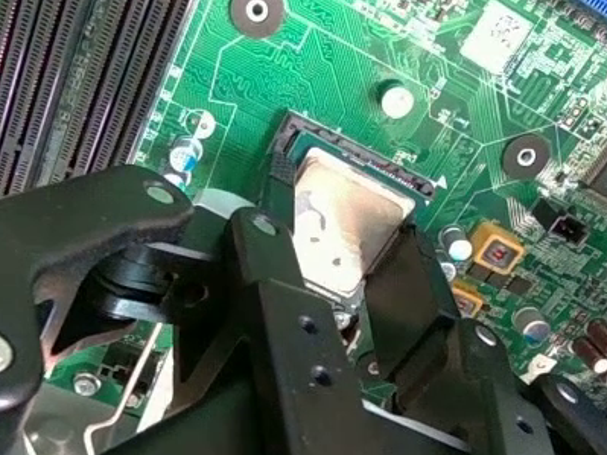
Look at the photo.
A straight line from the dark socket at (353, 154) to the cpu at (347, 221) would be 1.7 cm long.
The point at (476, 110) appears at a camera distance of 14.6 cm.
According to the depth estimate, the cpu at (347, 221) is 15.1 cm from the camera.
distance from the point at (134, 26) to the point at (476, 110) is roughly 8.0 cm
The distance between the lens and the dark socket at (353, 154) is 14.6 cm.
